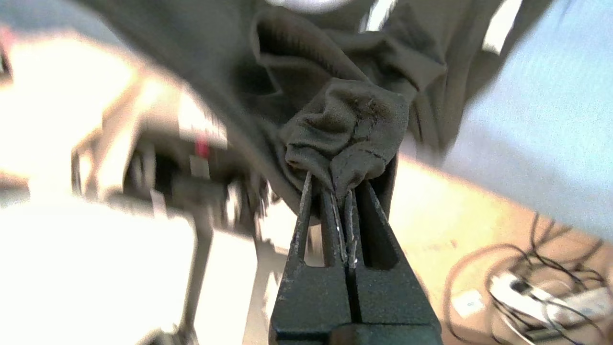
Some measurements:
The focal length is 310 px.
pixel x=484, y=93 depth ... 280 millimetres
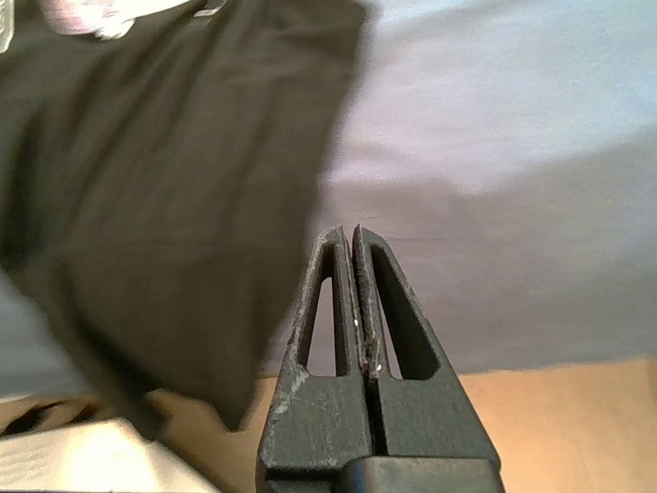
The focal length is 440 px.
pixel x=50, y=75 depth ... 321 millimetres
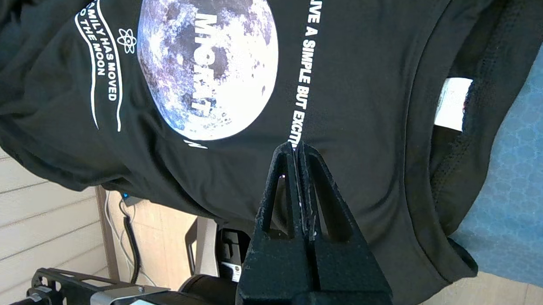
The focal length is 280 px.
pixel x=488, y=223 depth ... 174 millimetres
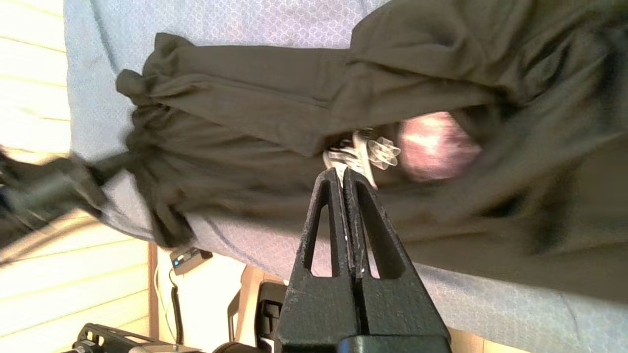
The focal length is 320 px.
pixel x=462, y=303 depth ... 238 millimetres
